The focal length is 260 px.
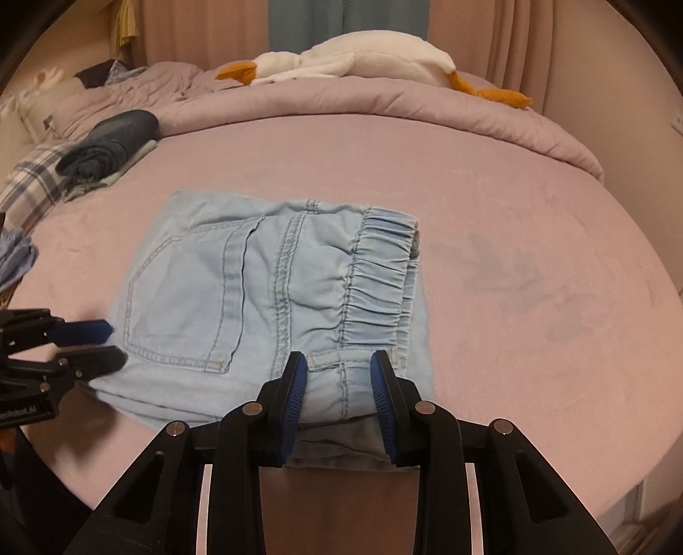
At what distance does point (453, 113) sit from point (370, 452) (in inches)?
22.78

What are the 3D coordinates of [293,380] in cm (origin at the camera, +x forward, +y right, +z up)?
(9.1, -1.8, -3.2)

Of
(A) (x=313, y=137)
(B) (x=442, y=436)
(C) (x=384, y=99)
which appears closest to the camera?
(B) (x=442, y=436)

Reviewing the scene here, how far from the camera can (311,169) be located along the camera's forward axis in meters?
0.286

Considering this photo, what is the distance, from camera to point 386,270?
0.129 metres

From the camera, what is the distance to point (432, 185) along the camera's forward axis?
0.867 ft

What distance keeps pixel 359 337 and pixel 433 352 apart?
0.173 ft

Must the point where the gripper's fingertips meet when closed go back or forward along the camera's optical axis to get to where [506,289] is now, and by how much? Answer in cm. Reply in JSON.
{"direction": "forward", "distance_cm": 4.1}

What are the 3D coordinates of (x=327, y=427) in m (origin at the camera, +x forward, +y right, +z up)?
(0.104, -0.006, -0.060)

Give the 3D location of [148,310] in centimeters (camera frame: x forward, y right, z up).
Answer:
(13.6, -12.4, -1.2)

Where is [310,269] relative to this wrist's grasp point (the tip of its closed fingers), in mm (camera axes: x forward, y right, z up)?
(2, -17, 48)

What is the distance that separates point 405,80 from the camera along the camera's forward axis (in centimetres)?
45.1

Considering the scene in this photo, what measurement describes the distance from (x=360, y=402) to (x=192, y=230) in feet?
0.533

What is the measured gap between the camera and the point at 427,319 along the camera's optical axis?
0.503ft

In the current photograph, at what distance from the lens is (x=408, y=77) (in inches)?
19.56

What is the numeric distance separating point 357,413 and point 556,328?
159mm

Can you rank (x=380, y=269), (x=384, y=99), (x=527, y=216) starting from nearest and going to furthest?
(x=380, y=269) < (x=527, y=216) < (x=384, y=99)

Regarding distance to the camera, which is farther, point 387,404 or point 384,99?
point 384,99

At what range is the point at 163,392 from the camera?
0.109 metres

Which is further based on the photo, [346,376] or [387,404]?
[346,376]

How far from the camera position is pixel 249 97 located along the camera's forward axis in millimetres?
427

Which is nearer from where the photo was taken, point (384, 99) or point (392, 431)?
point (392, 431)

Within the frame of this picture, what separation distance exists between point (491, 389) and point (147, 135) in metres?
0.728

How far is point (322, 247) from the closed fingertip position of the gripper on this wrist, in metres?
0.061

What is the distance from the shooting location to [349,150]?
32.3cm

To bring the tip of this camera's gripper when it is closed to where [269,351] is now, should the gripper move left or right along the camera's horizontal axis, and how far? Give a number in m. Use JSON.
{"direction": "left", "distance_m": 0.035}

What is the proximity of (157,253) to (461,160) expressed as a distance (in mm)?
387
